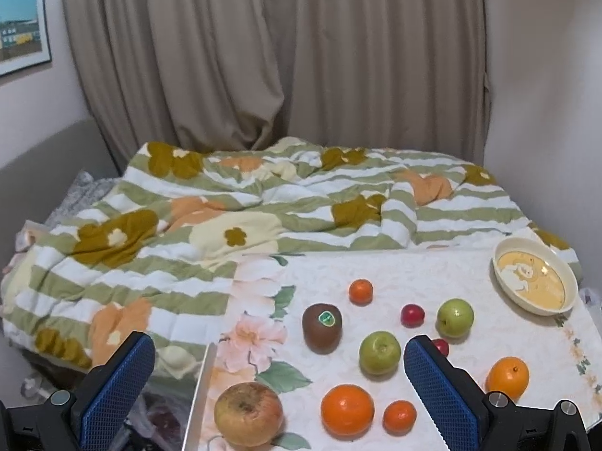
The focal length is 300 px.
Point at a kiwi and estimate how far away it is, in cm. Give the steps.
Position in the image: (321, 327)
Endpoints: (302, 329), (342, 329)
Size in pixels = 342 - 302 = 40 px
True size ≈ 5.1 cm
Depth = focal length × true size / size in pixels = 300 × 5.1 / 40 = 38.2 cm
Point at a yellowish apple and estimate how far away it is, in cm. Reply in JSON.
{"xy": [249, 414], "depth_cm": 25.4}
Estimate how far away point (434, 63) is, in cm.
115.5
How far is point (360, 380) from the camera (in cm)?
33.2
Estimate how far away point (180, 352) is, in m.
0.626
